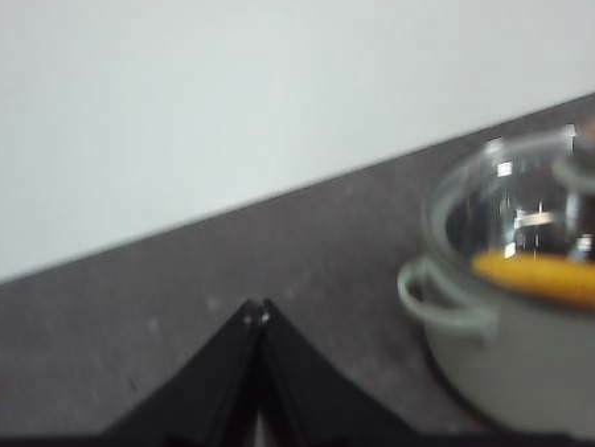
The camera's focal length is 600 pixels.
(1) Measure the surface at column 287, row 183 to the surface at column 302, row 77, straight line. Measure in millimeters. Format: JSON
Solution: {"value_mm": 150}
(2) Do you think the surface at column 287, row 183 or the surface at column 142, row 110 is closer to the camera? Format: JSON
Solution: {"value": "surface at column 142, row 110"}
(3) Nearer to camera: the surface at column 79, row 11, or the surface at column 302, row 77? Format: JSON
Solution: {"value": "surface at column 79, row 11"}
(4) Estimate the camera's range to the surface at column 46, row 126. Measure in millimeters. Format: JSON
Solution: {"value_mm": 696}
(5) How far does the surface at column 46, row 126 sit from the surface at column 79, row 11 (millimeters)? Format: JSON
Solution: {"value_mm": 141}
